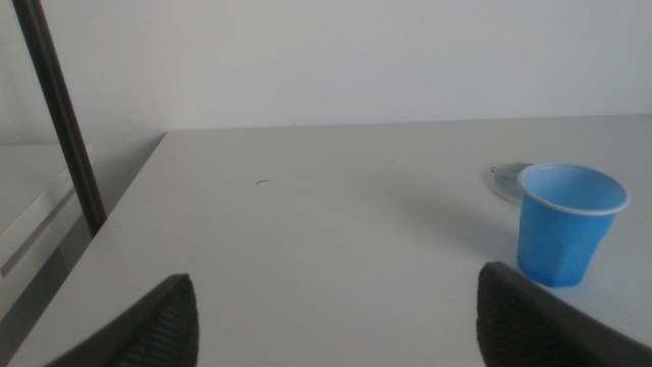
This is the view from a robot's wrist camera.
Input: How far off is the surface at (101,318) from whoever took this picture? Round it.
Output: Around 34 cm.
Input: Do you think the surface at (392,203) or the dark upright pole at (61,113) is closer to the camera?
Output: The dark upright pole at (61,113).
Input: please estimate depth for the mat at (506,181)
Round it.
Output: Around 49 cm.
